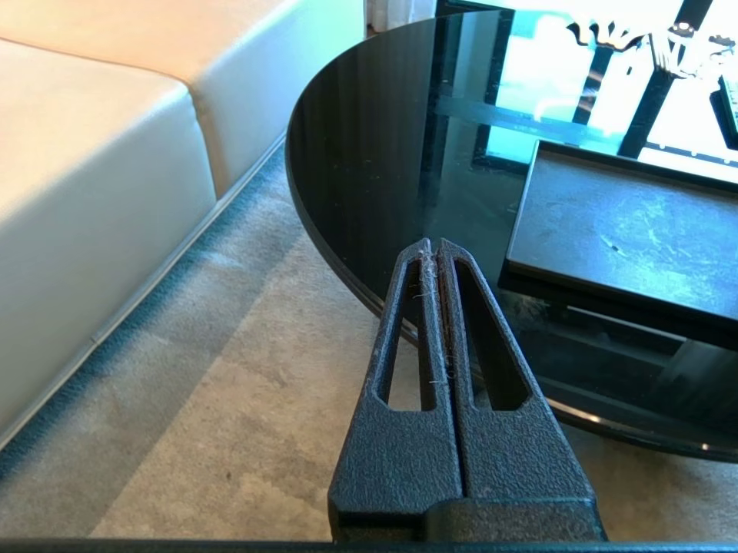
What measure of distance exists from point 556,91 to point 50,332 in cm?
83.0

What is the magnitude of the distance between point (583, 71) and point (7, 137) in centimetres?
88.0

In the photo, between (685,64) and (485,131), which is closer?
(485,131)

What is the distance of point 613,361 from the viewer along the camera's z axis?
1.401 ft

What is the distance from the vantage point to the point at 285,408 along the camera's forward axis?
87.7cm

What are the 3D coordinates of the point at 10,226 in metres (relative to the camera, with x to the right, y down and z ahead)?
(-0.424, -0.058, 0.609)

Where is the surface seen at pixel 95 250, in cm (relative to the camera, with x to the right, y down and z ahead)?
(-40.1, -3.8, 75.2)

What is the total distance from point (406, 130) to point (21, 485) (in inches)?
31.37

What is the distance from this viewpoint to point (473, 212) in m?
0.565

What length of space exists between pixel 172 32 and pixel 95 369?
0.647m

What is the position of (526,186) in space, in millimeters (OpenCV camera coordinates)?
(185, -105, 581)

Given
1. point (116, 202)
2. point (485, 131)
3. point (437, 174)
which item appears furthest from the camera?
point (116, 202)

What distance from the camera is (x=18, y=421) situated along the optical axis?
0.709 m

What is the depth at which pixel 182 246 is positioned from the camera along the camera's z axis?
0.977 meters

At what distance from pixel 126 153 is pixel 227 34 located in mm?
360

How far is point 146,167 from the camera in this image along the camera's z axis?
31.81 inches

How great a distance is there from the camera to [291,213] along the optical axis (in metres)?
1.233

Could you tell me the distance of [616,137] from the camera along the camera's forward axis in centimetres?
69.4

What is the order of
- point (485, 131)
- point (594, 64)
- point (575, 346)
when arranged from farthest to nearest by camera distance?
point (594, 64) > point (485, 131) > point (575, 346)

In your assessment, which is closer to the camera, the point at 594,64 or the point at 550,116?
the point at 550,116

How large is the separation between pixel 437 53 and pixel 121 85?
0.518 metres

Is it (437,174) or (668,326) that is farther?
(437,174)

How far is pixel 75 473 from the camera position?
80.3 centimetres
